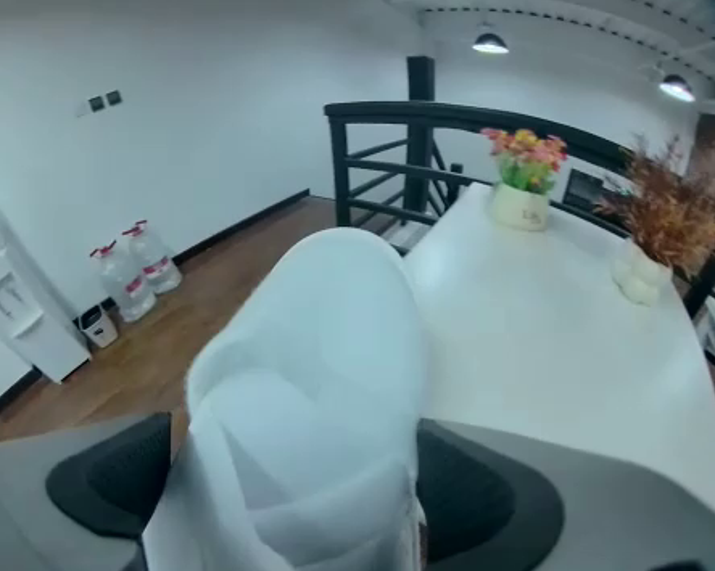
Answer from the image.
Operator: What's nearer the camera in this picture, the spot at pixel (219, 316) or the spot at pixel (298, 137)?
(1) the spot at pixel (298, 137)
(2) the spot at pixel (219, 316)
Robot: 2
Operator: How far into the scene is the spot at pixel (340, 150), counting from the camera?
(1) 101.7 centimeters
(2) 215.5 centimeters
(3) 456.9 centimeters
Robot: 1
Operator: Depth of the spot at pixel (219, 139) from the viewer?
(1) 172.2 centimeters
(2) 118.7 centimeters
Robot: 1
Operator: What's the depth to the spot at pixel (500, 375)?
(1) 38.7 centimeters
(2) 14.6 centimeters
(3) 23.7 centimeters
Robot: 3
Operator: What distance separates the spot at pixel (459, 396) from the camera?
(1) 21.8 centimeters
(2) 30.7 centimeters
Robot: 1
